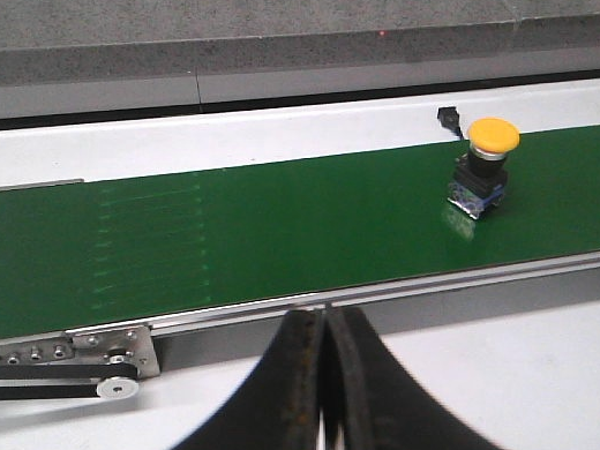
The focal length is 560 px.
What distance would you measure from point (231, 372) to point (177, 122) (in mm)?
328

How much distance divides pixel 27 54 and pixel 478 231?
1.548 feet

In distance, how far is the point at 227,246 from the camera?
0.433 metres

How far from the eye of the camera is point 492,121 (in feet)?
1.383

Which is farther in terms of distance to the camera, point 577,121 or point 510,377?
point 577,121

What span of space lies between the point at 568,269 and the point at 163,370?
0.321 m

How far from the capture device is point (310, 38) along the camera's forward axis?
614 mm

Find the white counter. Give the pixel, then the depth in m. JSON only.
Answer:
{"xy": [550, 380], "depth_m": 0.432}

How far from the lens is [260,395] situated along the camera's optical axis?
0.083 metres

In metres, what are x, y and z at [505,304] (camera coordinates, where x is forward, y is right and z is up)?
(0.480, 0.176, -0.067)

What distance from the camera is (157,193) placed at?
1.557ft

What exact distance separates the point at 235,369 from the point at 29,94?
0.392 meters

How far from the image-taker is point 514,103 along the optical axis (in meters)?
0.691

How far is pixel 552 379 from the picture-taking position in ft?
1.421

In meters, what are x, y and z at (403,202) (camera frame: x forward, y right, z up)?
(0.465, 0.086, 0.019)

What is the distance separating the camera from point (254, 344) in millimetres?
455

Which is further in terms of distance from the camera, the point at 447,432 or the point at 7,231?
the point at 7,231

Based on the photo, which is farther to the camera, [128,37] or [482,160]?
[128,37]
